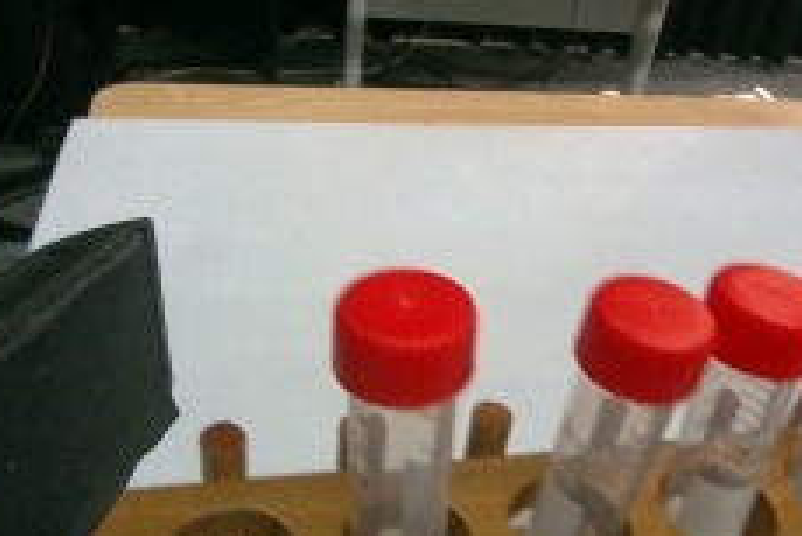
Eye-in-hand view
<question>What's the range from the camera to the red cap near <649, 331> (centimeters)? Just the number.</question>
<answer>10.9</answer>
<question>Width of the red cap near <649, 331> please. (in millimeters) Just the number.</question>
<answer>17</answer>
